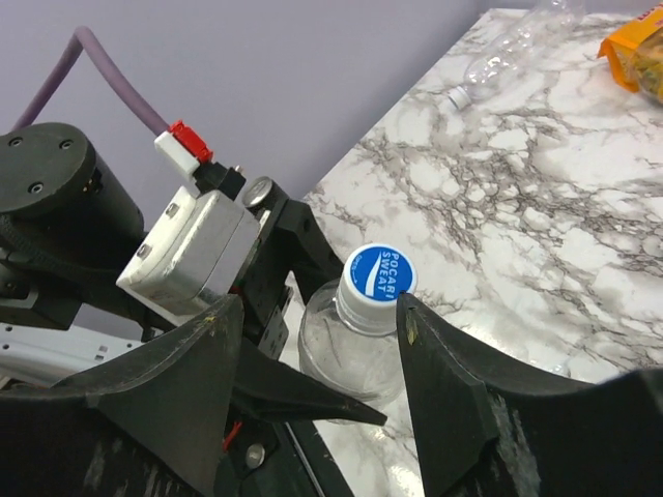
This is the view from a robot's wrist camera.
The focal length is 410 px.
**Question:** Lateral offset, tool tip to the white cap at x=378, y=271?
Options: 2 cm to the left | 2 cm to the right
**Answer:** 2 cm to the right

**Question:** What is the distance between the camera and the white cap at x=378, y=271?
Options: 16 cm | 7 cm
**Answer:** 16 cm

